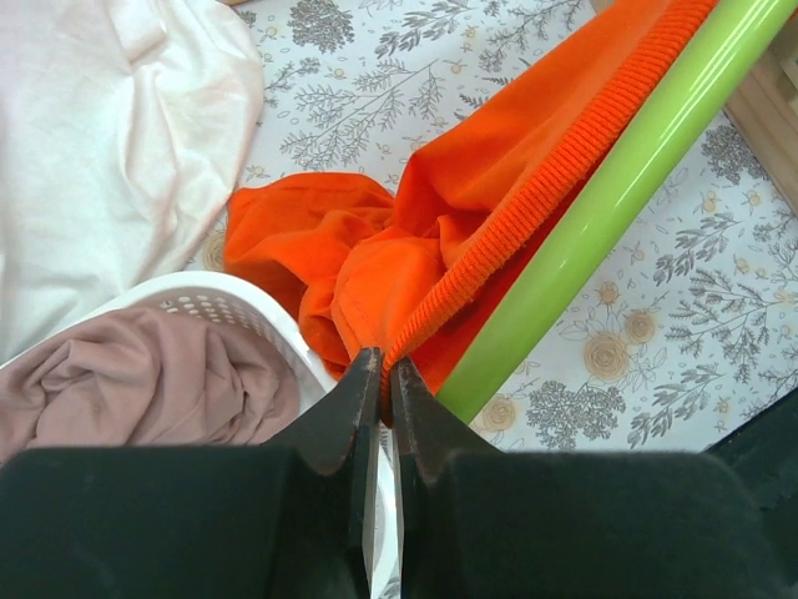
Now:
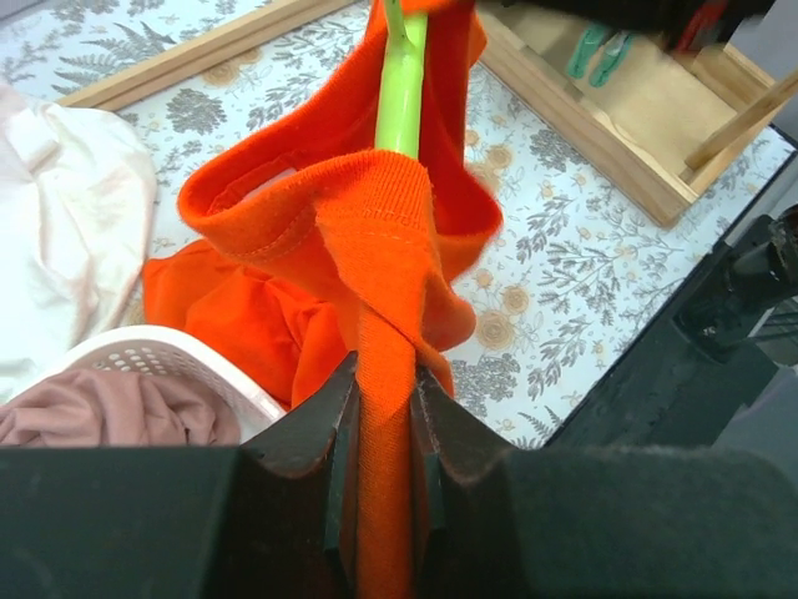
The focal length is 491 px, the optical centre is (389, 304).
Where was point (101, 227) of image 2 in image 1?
[194, 141]
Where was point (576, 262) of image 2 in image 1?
[723, 299]
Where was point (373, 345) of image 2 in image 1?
moved
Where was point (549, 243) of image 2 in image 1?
[695, 269]
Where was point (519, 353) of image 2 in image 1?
[628, 391]
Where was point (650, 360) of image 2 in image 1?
[782, 435]
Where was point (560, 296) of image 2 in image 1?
[693, 335]
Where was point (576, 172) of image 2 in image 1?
[751, 189]
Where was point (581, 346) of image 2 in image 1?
[703, 399]
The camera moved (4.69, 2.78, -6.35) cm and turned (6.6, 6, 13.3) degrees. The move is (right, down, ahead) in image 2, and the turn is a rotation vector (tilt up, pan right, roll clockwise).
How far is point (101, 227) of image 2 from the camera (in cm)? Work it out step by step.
Same point in image 1: (194, 141)
Lens distortion: small
Corrected for the turn = (194, 141) rotated by (-6.6, -6, -13.3) degrees = (111, 250)
Parallax in y = 250 - 227 = 23 px
Pixels from centre = 250 - 304 = -54 px
Depth = (focal length · move down - pixels from centre · move ahead) / parallax = (491 · 2.78 - (-54) · (-6.35)) / 23 = (1364.98 - 342.9) / 23 = 1022.08 / 23 = 44.4 cm
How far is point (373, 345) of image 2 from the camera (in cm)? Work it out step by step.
Same point in image 1: it moved, so can't triangulate
Depth by eye ≈ 11.0 cm
